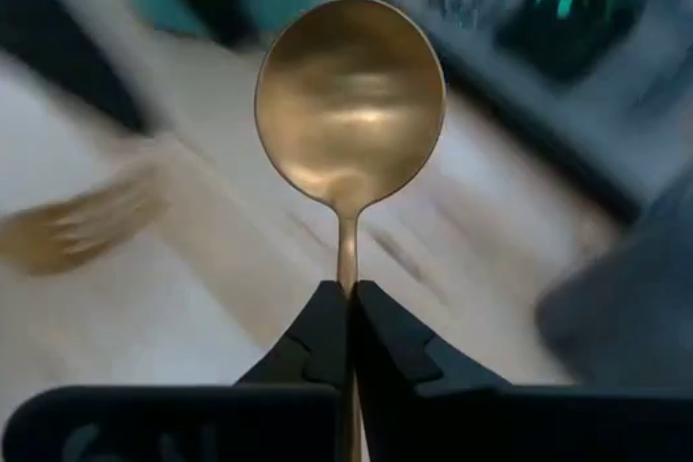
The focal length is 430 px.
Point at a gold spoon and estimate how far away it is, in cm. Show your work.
Pixel: (349, 94)
Opposite edges: (257, 86), (413, 176)
Size in the image = sqrt((413 - 257)^2 + (176 - 86)^2) = 180 px
Actual size: about 4.6 cm
Depth = focal length * actual size / size in the image = 430 * 4.6 / 180 = 11.0 cm
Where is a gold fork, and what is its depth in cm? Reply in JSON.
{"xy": [52, 237], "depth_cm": 14.5}
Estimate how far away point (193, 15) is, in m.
0.231
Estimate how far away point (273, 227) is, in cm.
19.1
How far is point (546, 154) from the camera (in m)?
0.282
